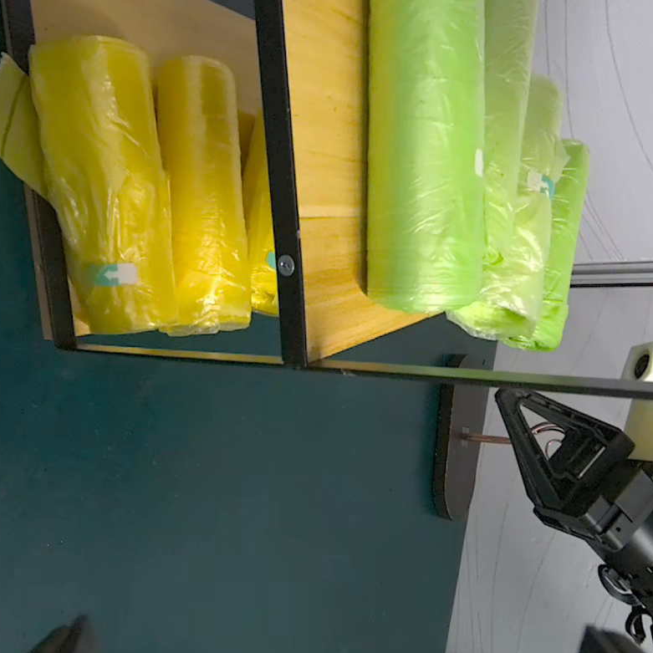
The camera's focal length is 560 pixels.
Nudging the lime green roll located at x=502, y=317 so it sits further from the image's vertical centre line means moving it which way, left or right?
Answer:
right
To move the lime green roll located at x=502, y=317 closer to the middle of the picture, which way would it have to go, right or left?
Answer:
left
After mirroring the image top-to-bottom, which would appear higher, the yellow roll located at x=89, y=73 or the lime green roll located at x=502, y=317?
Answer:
the lime green roll
